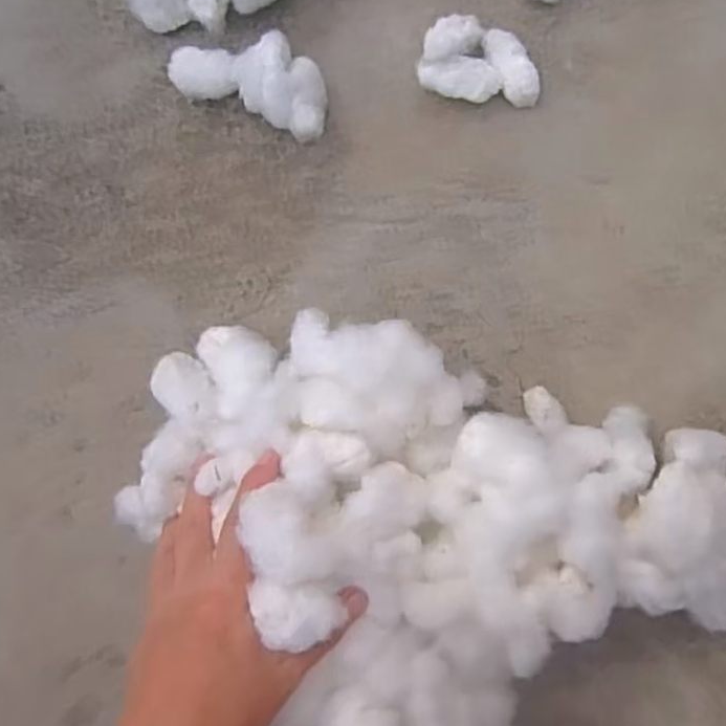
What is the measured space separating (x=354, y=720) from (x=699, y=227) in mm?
372

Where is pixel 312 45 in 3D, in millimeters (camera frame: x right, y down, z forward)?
(-35, -225, 508)

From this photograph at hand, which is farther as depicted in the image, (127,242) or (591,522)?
(127,242)

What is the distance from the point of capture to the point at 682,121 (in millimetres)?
495

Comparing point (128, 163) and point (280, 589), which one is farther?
point (128, 163)

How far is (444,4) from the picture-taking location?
503mm

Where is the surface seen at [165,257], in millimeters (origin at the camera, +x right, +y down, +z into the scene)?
(-137, -75, 515)

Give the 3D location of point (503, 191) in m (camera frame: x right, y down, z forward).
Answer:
(0.097, -0.119, 0.496)

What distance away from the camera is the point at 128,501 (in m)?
0.491

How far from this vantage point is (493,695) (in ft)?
1.475

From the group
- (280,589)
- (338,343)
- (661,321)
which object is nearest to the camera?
(280,589)

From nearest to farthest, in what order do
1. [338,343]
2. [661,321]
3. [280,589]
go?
[280,589] → [338,343] → [661,321]

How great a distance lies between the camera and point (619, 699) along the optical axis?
1.573 feet

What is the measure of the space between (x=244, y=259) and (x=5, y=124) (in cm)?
19.8

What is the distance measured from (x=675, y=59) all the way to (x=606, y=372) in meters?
0.226

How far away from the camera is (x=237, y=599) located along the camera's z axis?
39.5 cm

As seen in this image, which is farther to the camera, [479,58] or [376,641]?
[479,58]

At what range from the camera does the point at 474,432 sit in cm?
42.5

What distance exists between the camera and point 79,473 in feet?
1.682

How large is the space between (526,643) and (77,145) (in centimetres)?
43.6

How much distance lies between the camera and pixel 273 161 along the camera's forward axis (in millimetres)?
509

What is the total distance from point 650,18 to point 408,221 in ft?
0.734

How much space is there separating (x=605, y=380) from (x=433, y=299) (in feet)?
0.416
